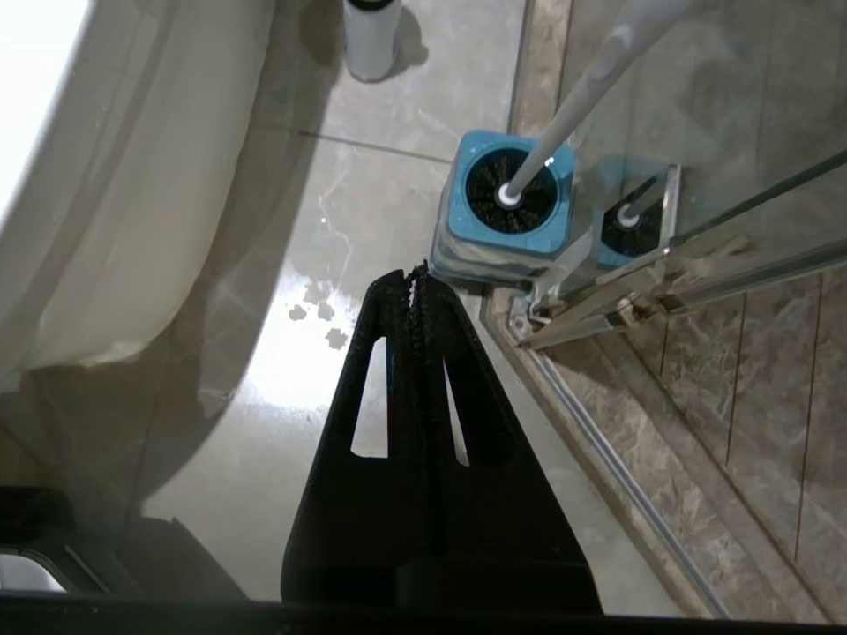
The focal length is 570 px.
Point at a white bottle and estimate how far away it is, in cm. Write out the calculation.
Pixel: (371, 49)
Edges: (345, 41), (395, 41)
Size in the image = 395 − 345 = 50 px
Real size ≈ 5.2 cm
Distance = focal length × real size ÷ size in the image = 570 × 5.2 ÷ 50 = 59.3 cm
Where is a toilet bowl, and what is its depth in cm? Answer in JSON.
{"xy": [15, 130], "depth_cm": 24.3}
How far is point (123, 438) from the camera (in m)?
0.615
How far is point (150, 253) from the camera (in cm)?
52.8
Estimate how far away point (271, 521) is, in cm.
60.2
